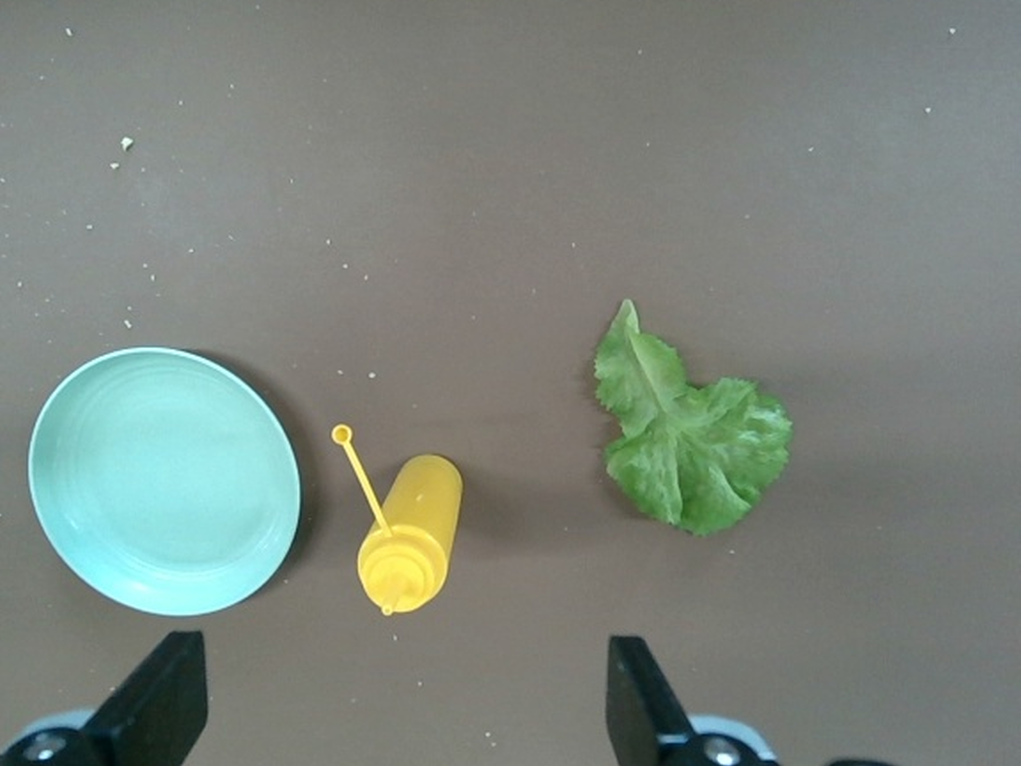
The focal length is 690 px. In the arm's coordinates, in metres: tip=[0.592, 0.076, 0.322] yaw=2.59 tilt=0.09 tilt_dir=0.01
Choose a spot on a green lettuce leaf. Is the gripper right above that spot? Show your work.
Green lettuce leaf: pixel (695, 456)
Spot straight below the gripper: (474, 410)
Offset right in the picture ≈ 0.151 m
Offset up in the picture ≈ -0.030 m
Picture right, in the arm's axes = (cos(yaw), sin(yaw)) = (cos(2.59), sin(2.59)) = (-0.852, 0.524)
Picture up, in the arm's axes = (-sin(yaw), cos(yaw)) = (-0.524, -0.852)
Move = offset right * picture right + offset up * picture up = 0.151 * (-0.852, 0.524) + (-0.030) * (-0.524, -0.852) = (-0.113, 0.105) m
Target = tip + move = (0.592, 0.076) + (-0.113, 0.105) = (0.479, 0.181) m
Length of the move = sqrt((-0.113)^2 + 0.105^2) = 0.154 m
Lined up (within 0.02 m)? 0.154 >= 0.02, so no
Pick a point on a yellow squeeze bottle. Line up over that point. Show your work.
Yellow squeeze bottle: pixel (405, 554)
Spot straight below the gripper: (474, 410)
Offset right in the picture ≈ -0.029 m
Offset up in the picture ≈ -0.046 m
Picture right, in the arm's axes = (cos(yaw), sin(yaw)) = (cos(2.59), sin(2.59)) = (-0.852, 0.524)
Picture up, in the arm's axes = (-sin(yaw), cos(yaw)) = (-0.524, -0.852)
Move = offset right * picture right + offset up * picture up = -0.029 * (-0.852, 0.524) + (-0.046) * (-0.524, -0.852) = (0.049, 0.024) m
Target = tip + move = (0.592, 0.076) + (0.049, 0.024) = (0.641, 0.100) m
Length of the move = sqrt(0.049^2 + 0.024^2) = 0.055 m
Lined up before the move (within 0.02 m)? 0.055 >= 0.02, so no
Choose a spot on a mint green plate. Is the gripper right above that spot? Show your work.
Mint green plate: pixel (163, 479)
Spot straight below the gripper: (474, 410)
Offset right in the picture ≈ -0.229 m
Offset up in the picture ≈ -0.050 m
Picture right, in the arm's axes = (cos(yaw), sin(yaw)) = (cos(2.59), sin(2.59)) = (-0.852, 0.524)
Picture up, in the arm's axes = (-sin(yaw), cos(yaw)) = (-0.524, -0.852)
Move = offset right * picture right + offset up * picture up = -0.229 * (-0.852, 0.524) + (-0.050) * (-0.524, -0.852) = (0.221, -0.077) m
Target = tip + move = (0.592, 0.076) + (0.221, -0.077) = (0.813, -0.001) m
Length of the move = sqrt(0.221^2 + (-0.077)^2) = 0.234 m
Lined up (within 0.02 m)? 0.234 >= 0.02, so no
